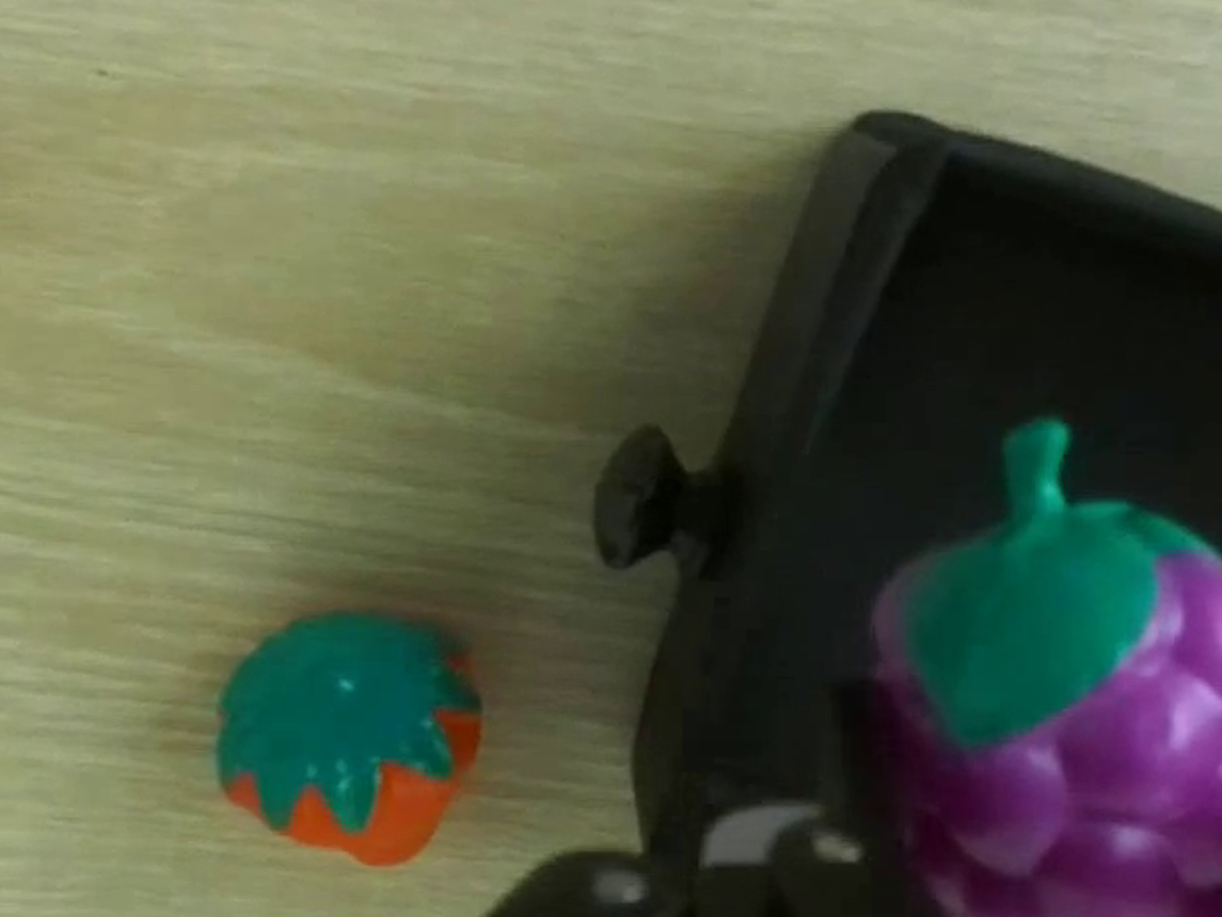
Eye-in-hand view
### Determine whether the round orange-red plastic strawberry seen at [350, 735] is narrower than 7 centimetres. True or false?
True

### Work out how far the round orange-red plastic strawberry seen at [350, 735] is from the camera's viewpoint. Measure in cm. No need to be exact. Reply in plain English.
From the lens, the round orange-red plastic strawberry seen at [350, 735] is about 24 centimetres away.

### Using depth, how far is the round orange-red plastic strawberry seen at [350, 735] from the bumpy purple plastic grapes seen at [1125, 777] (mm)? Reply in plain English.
The vector from the round orange-red plastic strawberry seen at [350, 735] to the bumpy purple plastic grapes seen at [1125, 777] has a length of 150 millimetres.

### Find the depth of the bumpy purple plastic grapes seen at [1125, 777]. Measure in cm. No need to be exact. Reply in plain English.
In this image, the depth of the bumpy purple plastic grapes seen at [1125, 777] is roughly 13 centimetres.

